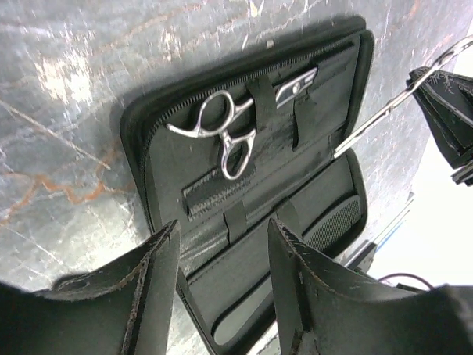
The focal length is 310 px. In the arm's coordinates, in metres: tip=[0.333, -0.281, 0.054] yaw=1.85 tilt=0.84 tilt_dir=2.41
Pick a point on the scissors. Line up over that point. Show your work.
Scissors: at (293, 87)
Where the gripper would land: (177, 199)
Error right in the picture ~ 0.086 m
Error up in the picture ~ 0.052 m
Picture right, in the arm's axes = (cos(yaw), sin(yaw)) = (cos(1.85), sin(1.85)) = (-0.276, 0.961)
Picture up, in the arm's axes = (-sin(yaw), cos(yaw)) = (-0.961, -0.276)
Move = error right * picture right + error up * picture up = 0.086 * (-0.276, 0.961) + 0.052 * (-0.961, -0.276) = (-0.074, 0.068) m
Target = tip + move = (0.333, -0.281) + (-0.074, 0.068) = (0.259, -0.213) m
Length of the move = sqrt((-0.074)**2 + 0.068**2) = 0.100 m
Lined up before moving (within 0.02 m)? 0.100 >= 0.02, so no
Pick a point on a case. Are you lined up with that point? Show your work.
Case: at (293, 181)
Where the gripper would land: (177, 199)
Error right in the picture ~ 0.116 m
Error up in the picture ~ -0.028 m (measured in the arm's xy plane; from this camera angle, the point appears above the landing spot)
Picture right, in the arm's axes = (cos(yaw), sin(yaw)) = (cos(1.85), sin(1.85)) = (-0.276, 0.961)
Picture up, in the arm's axes = (-sin(yaw), cos(yaw)) = (-0.961, -0.276)
Move = error right * picture right + error up * picture up = 0.116 * (-0.276, 0.961) + (-0.028) * (-0.961, -0.276) = (-0.005, 0.119) m
Target = tip + move = (0.333, -0.281) + (-0.005, 0.119) = (0.328, -0.162) m
Length of the move = sqrt((-0.005)**2 + 0.119**2) = 0.119 m
Lined up (within 0.02 m)? 0.119 >= 0.02, so no
